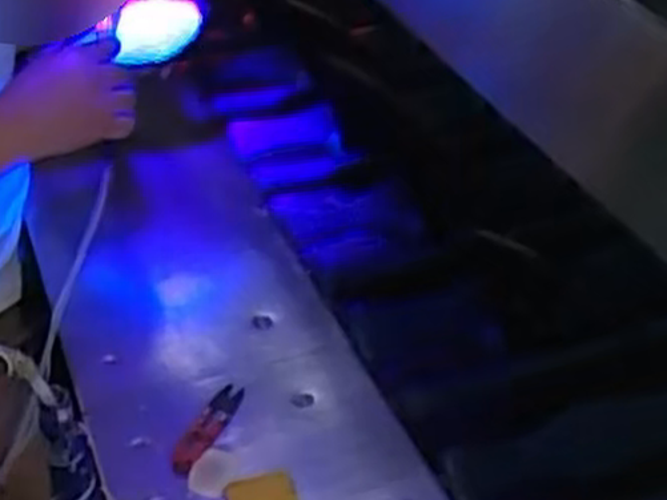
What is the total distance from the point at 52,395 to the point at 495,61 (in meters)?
0.58

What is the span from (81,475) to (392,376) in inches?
12.93

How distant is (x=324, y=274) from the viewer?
42.75 inches

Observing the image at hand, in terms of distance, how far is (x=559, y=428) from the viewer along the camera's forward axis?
2.852 feet

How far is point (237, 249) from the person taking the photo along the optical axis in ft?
3.51

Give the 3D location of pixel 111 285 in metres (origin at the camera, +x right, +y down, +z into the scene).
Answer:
(-0.215, 0.034, 0.987)

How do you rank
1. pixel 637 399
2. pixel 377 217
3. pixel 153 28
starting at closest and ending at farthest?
1. pixel 637 399
2. pixel 153 28
3. pixel 377 217

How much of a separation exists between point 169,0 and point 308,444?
468mm

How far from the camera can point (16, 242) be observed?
1060 mm

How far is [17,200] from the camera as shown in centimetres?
104.6

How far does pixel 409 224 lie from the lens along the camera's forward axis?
111.8 cm

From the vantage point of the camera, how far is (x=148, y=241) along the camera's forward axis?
40.93 inches

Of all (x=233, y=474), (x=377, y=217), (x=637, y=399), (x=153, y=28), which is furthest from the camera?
(x=377, y=217)

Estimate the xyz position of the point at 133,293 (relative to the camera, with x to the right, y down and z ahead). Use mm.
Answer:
(-194, 42, 994)

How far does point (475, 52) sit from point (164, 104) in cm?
32.0

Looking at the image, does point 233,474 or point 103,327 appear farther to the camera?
point 103,327

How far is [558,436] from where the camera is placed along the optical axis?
86.4 centimetres

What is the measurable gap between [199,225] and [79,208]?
129 mm

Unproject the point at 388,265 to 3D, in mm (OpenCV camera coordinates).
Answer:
(56, 16, 1080)

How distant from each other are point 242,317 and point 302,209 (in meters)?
0.27

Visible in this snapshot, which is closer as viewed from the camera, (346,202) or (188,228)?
(188,228)

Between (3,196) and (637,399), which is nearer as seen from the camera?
(637,399)

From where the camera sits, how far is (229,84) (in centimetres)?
136.4
